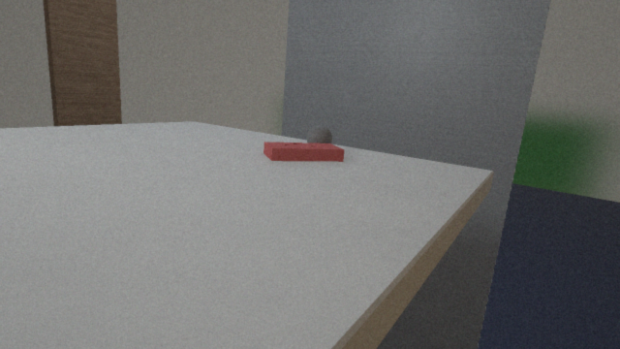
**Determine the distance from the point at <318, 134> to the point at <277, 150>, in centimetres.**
9.9

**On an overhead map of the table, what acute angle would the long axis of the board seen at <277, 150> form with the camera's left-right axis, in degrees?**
19

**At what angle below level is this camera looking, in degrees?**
13

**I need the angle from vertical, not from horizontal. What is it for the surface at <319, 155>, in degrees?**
0

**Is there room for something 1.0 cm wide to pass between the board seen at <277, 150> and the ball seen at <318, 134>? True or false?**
False

